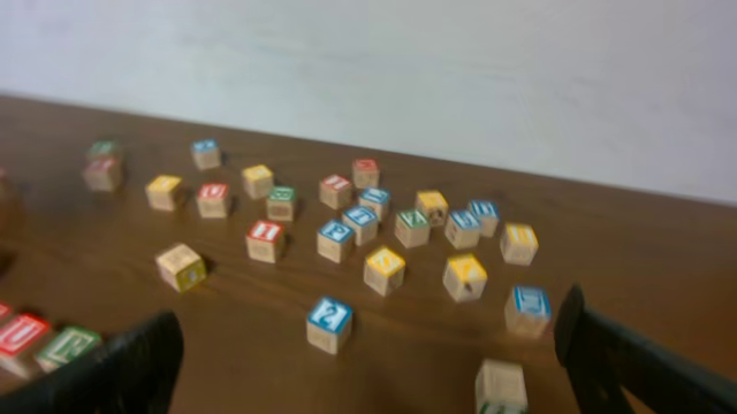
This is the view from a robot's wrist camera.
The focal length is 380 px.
Input: Would tapping the yellow-faced cube @ (x=518, y=239) from the right move it closer to the middle of the image?
Output: Yes.
Input: To drag the yellow-faced cube @ (x=518, y=239) toward the middle of the image, which side of it do you hold, right or left?
Output: Left.
